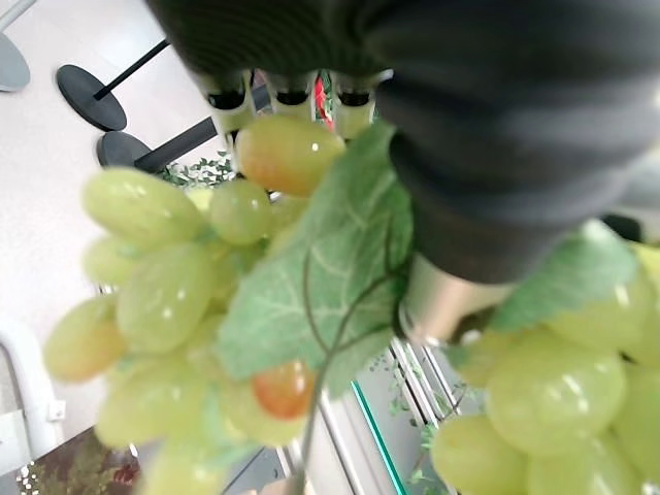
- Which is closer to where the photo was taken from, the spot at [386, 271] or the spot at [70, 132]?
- Should be the spot at [386, 271].
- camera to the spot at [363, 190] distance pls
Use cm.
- I'd say 8.7 centimeters.
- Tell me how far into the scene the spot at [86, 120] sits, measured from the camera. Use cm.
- The spot at [86, 120] sits about 115.6 centimeters away.
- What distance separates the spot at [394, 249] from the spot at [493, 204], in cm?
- approx 3.4 centimeters
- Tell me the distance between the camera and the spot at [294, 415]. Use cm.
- 9.2 centimeters or so.
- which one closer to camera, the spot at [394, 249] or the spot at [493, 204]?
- The spot at [493, 204] is closer to the camera.
